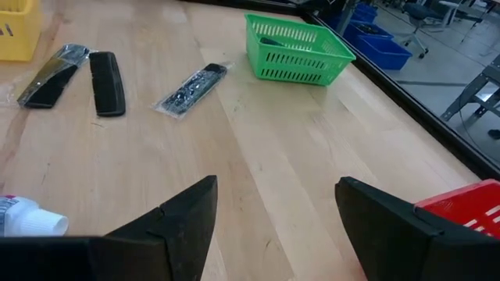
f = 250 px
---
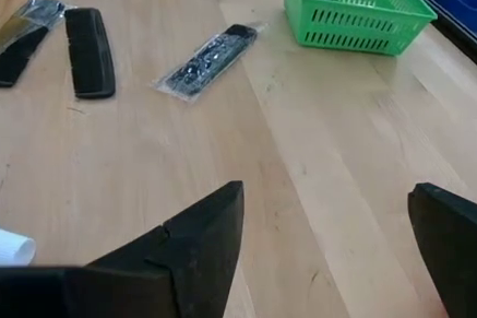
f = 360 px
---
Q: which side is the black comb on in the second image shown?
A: left
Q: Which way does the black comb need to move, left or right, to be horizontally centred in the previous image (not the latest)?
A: right
